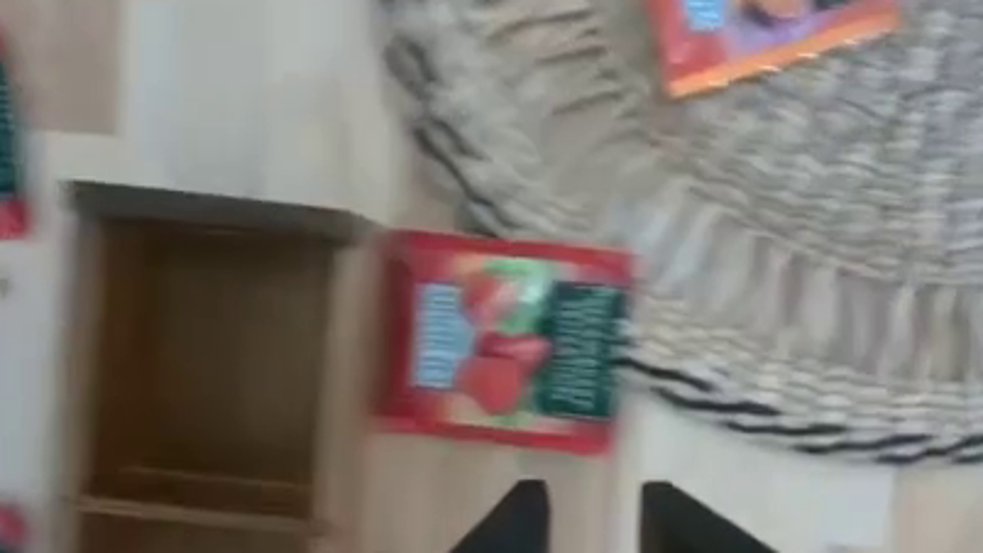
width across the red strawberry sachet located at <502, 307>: 0.071 metres
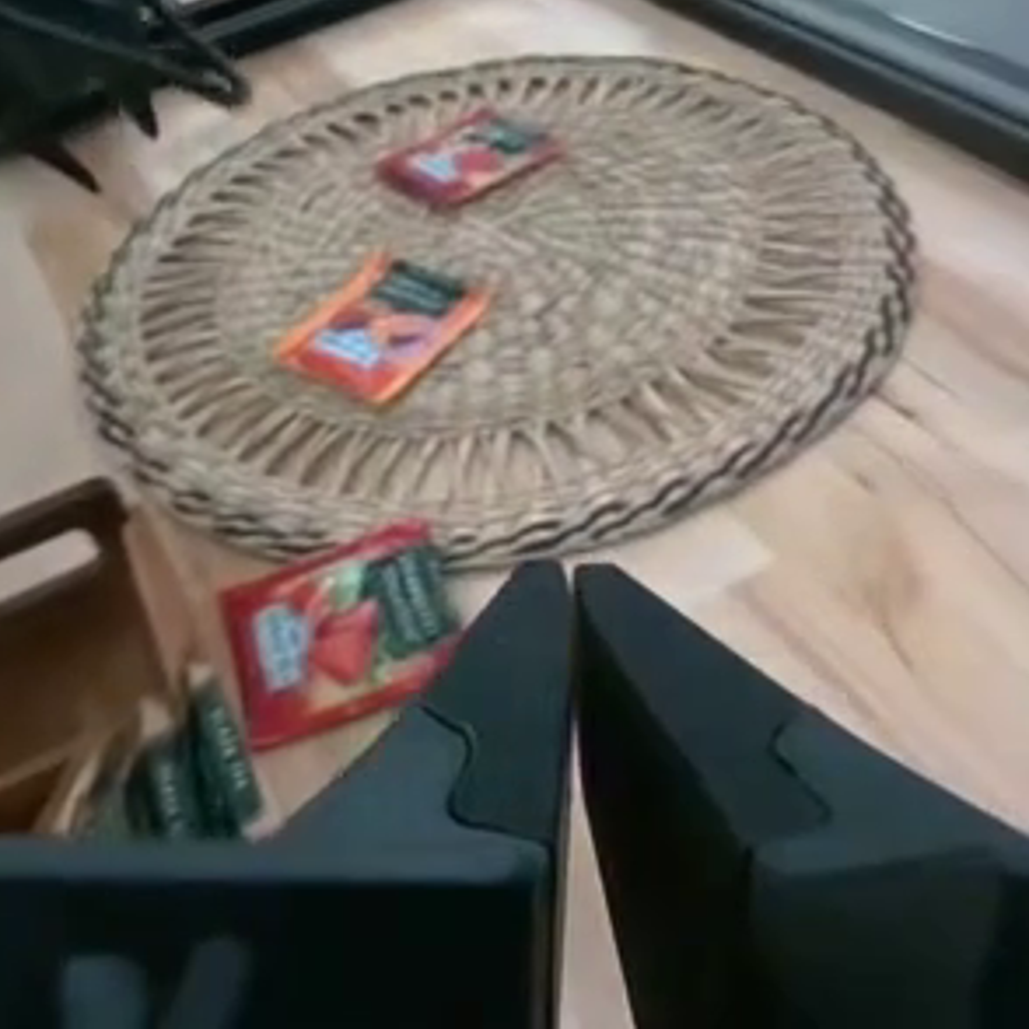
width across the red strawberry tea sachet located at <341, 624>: 0.071 metres
